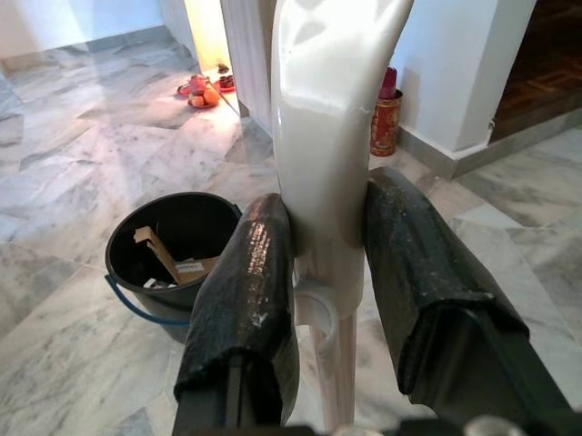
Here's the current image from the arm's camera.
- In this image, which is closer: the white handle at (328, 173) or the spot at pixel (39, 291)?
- The white handle at (328, 173) is closer to the camera.
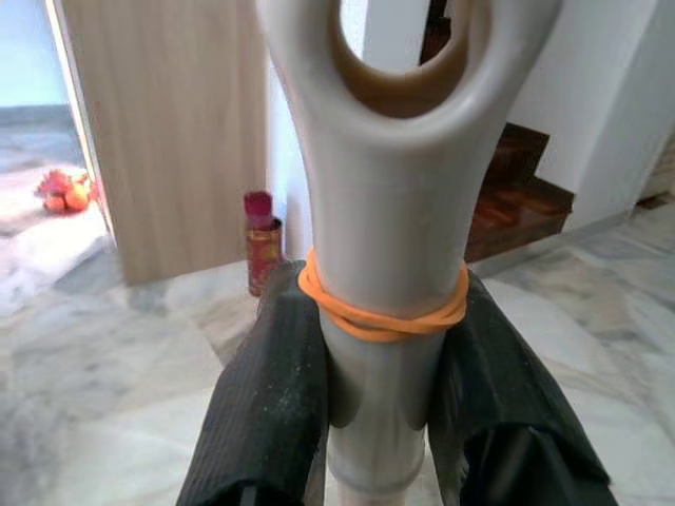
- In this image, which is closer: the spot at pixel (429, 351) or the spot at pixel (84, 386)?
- The spot at pixel (429, 351) is closer to the camera.
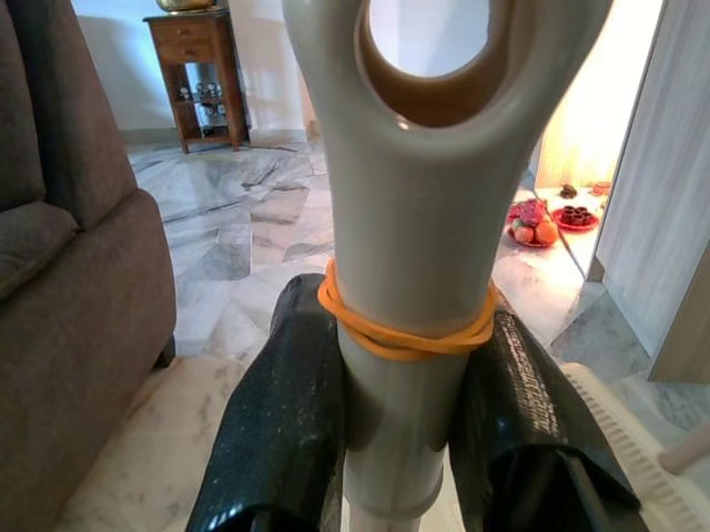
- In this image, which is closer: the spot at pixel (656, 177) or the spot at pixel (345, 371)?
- The spot at pixel (345, 371) is closer to the camera.
